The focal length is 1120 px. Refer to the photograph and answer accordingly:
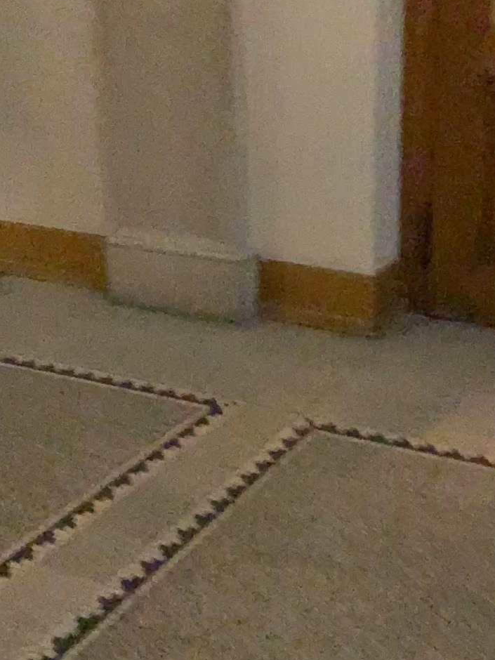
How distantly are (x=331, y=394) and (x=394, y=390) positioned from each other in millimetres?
204

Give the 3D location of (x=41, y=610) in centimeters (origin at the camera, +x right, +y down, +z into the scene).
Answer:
(-45, 62, 253)

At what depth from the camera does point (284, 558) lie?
2.69 metres

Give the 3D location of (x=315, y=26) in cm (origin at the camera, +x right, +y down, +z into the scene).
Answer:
(23, -104, 380)

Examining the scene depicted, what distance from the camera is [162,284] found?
423cm

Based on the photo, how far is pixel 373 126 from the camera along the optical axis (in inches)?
152

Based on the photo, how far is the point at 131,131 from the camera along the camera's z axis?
4.17m

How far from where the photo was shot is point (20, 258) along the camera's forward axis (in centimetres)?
479

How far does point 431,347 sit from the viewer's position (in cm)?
385

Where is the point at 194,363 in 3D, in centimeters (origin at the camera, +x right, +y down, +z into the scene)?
(-18, 11, 380)

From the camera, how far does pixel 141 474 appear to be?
312cm

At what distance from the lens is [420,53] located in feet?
12.7

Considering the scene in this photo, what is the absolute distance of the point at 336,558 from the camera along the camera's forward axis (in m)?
2.68
